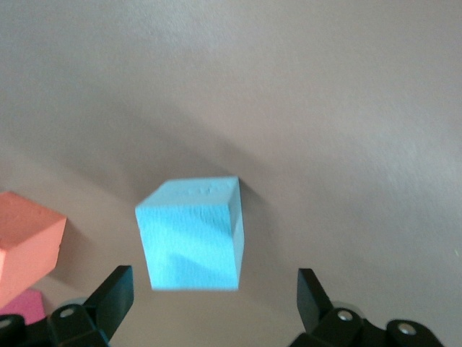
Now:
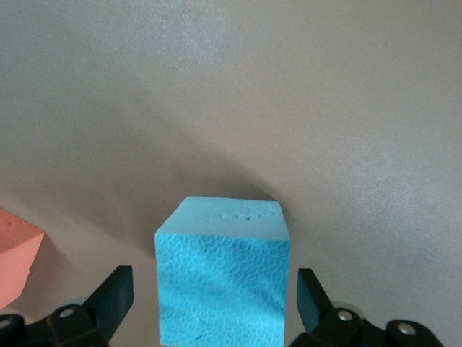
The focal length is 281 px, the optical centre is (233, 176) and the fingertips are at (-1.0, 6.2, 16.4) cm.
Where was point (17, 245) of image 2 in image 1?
[45, 229]
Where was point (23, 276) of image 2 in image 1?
[54, 252]
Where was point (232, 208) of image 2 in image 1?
[198, 186]
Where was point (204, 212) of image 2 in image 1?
[176, 190]
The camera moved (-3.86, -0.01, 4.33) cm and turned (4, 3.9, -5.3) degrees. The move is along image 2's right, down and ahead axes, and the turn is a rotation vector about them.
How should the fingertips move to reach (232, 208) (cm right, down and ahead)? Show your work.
In image 1: (198, 186)
Lens distortion: small
With the camera's turn undone = (198, 186) rotated by (-4, -3.9, 5.3) degrees = (176, 202)
Disparity in x = 176 - 232 = -56 px
Pixels from centre = 176 - 233 = -57 px
Depth = (focal length · move right - pixels from centre · move ahead) / disparity = (281 · (-3.86) - (-57) · 4.33) / (-56) = (-1084.66 - (-246.81)) / (-56) = -837.85 / (-56) = 15.0 cm
Right of the camera = (x - centre x) · depth / focal length = (232 - 233) · 15.0 / 281 = -0.1 cm
Down from the camera = (y - centre y) · depth / focal length = (208 - 176) · 15.0 / 281 = 1.7 cm
From the fingertips = (right, down, depth) - fingertips = (-0.1, 1.7, 15.0) - (-1.0, 6.2, 16.4) = (0.9, -4.5, -1.4) cm
If I closed now, would that point be between the fingertips? no
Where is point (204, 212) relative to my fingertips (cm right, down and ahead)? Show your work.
In image 1: (176, 190)
Lens distortion: small
With the camera's turn undone = (176, 190) rotated by (-4, -3.9, 5.3) degrees = (153, 204)
Disparity in x = 153 - 204 = -51 px
Pixels from centre = 153 - 233 = -80 px
Depth = (focal length · move right - pixels from centre · move ahead) / disparity = (281 · (-3.86) - (-80) · 4.33) / (-51) = (-1084.66 - (-346.4)) / (-51) = -738.26 / (-51) = 14.5 cm
Right of the camera = (x - centre x) · depth / focal length = (204 - 233) · 14.5 / 281 = -1.5 cm
Down from the camera = (y - centre y) · depth / focal length = (212 - 176) · 14.5 / 281 = 1.9 cm
From the fingertips = (right, down, depth) - fingertips = (-1.5, 1.9, 14.5) - (-1.0, 6.2, 16.4) = (-0.5, -4.3, -1.9) cm
If I closed now, would that point be between the fingertips? no
